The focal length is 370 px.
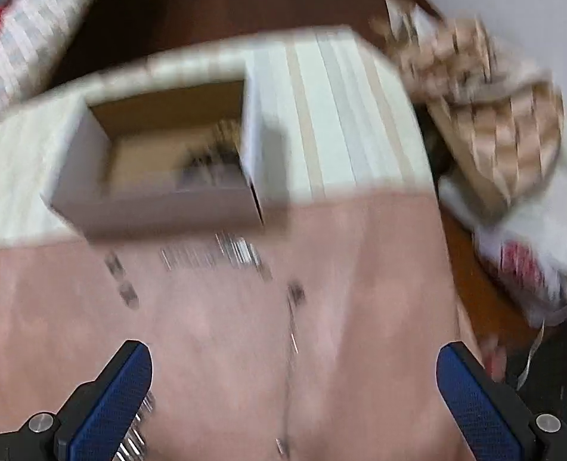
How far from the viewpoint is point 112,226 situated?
30.0 centimetres

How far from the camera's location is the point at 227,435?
234mm

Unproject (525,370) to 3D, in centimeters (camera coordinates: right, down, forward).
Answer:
(47.9, 27.5, 57.4)

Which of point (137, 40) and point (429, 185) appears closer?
point (429, 185)

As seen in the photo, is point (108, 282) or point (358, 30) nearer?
point (108, 282)

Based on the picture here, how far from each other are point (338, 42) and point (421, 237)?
0.879 ft

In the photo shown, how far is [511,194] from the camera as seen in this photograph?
561mm

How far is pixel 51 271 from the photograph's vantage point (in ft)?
1.003

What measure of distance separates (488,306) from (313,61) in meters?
0.599

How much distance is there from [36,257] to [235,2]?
135.1 centimetres

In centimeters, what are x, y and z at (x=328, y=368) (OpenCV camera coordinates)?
(3.2, 10.0, 25.1)

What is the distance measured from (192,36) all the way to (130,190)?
1174 millimetres

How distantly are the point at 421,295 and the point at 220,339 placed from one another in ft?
0.519

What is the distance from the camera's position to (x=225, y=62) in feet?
1.347

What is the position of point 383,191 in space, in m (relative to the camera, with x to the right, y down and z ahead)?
(0.086, -0.035, 0.311)

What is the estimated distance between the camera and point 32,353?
0.885 ft

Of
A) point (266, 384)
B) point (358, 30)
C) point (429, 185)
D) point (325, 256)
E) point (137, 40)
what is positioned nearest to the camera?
point (266, 384)

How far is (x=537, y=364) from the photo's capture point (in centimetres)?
57.5

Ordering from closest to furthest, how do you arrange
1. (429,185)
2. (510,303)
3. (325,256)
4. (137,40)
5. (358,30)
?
(325,256)
(429,185)
(510,303)
(358,30)
(137,40)

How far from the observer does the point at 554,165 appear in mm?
581

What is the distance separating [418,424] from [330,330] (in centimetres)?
9.8

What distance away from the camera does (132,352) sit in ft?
0.310
